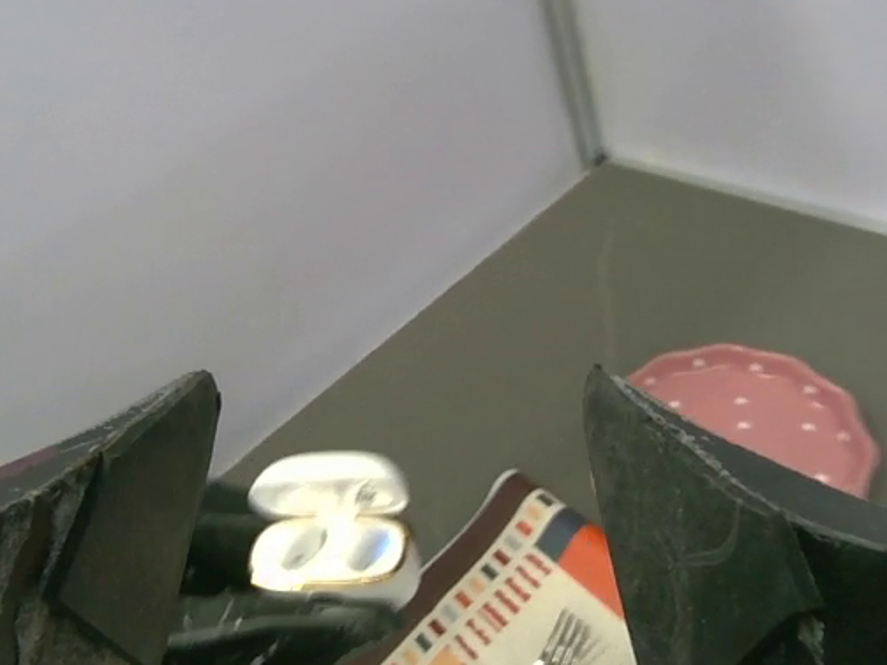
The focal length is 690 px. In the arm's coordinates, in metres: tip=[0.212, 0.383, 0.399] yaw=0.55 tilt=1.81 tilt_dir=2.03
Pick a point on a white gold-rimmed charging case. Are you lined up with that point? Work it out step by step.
White gold-rimmed charging case: at (337, 542)
Where the gripper would land if lowered vertically: below the picture
Error right in the picture ~ -0.048 m
Error up in the picture ~ 0.021 m
Picture right, in the arm's axes = (cos(yaw), sin(yaw)) = (cos(0.55), sin(0.55)) = (0.853, 0.523)
Picture up, in the arm's axes = (-sin(yaw), cos(yaw)) = (-0.523, 0.853)
Move = error right * picture right + error up * picture up = -0.048 * (0.853, 0.523) + 0.021 * (-0.523, 0.853) = (-0.052, -0.007) m
New position = tip + move = (0.212, 0.383) + (-0.052, -0.007) = (0.160, 0.376) m
Length of the move = sqrt((-0.052)**2 + (-0.007)**2) = 0.052 m
Lined up (within 0.02 m)? 0.052 >= 0.02, so no
